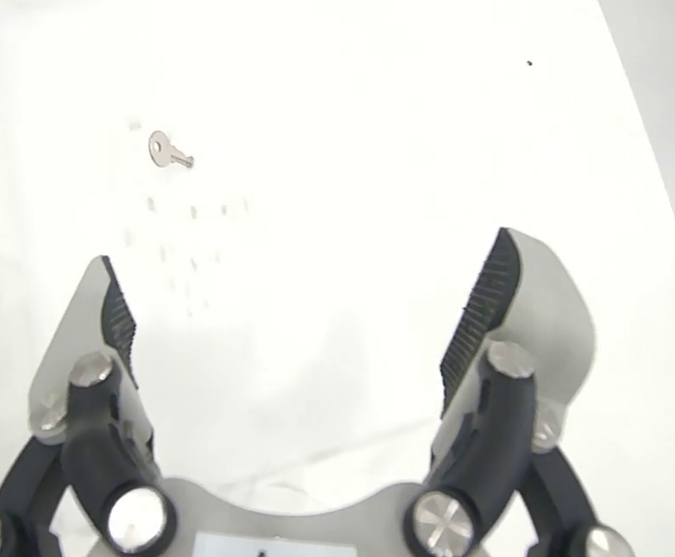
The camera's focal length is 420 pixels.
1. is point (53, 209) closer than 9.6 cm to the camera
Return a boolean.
False
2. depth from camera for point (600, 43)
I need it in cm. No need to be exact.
30
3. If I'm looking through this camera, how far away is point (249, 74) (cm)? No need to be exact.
24
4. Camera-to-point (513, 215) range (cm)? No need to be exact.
27
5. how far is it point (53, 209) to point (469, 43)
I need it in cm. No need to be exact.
28
